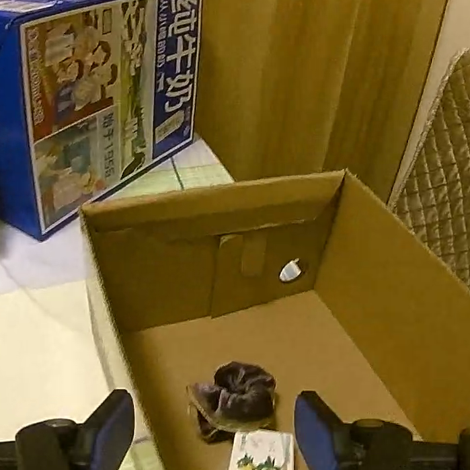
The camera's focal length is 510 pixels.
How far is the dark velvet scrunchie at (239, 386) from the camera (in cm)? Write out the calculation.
Actual size ≈ 5.8 cm
Edges: (195, 411), (276, 387)
Apparent size = √((276 − 195)² + (411 − 387)²) = 84 px
Distance from the camera = focal length × actual size ÷ apparent size = 510 × 5.8 ÷ 84 = 35.2 cm
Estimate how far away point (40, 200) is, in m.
0.453
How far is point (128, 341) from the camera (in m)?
0.396
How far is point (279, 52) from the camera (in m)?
0.678
